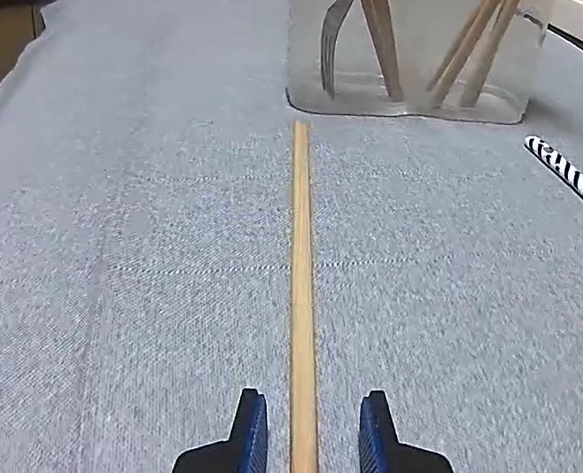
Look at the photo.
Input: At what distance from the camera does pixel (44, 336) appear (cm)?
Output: 14.8cm
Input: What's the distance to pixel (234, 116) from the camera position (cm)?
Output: 27.7cm
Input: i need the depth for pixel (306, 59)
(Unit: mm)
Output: 274mm
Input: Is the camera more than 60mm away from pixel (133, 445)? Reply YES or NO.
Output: YES
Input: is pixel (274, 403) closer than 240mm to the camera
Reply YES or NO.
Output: YES
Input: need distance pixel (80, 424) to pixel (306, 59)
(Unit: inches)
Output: 8.4in
